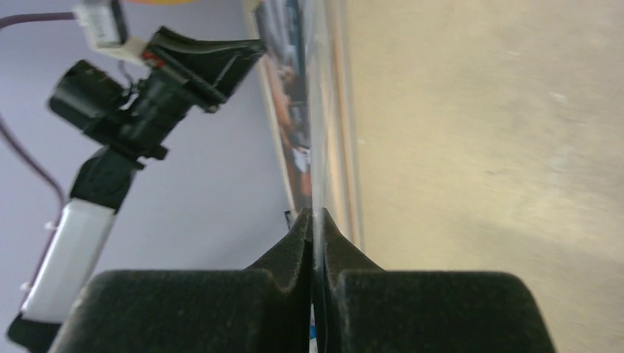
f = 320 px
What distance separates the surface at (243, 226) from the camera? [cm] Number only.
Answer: 82.4
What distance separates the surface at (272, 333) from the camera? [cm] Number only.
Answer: 4.3
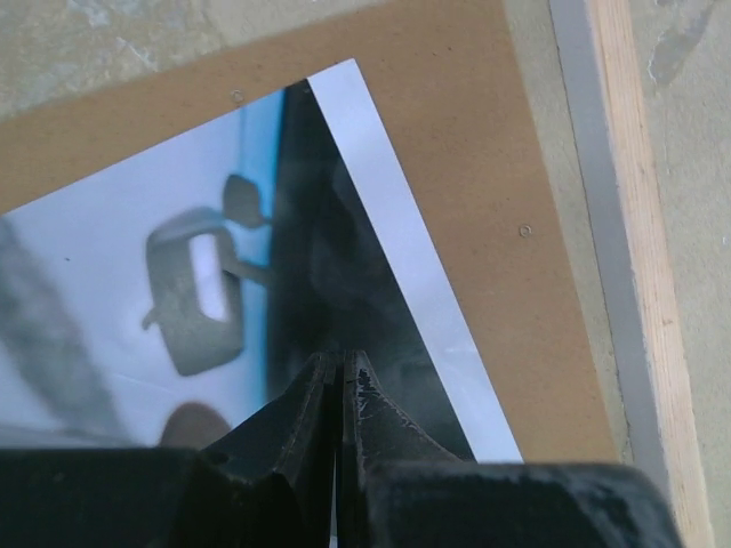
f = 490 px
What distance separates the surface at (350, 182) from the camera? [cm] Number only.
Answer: 16.7
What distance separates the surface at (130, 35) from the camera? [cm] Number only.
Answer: 15.6
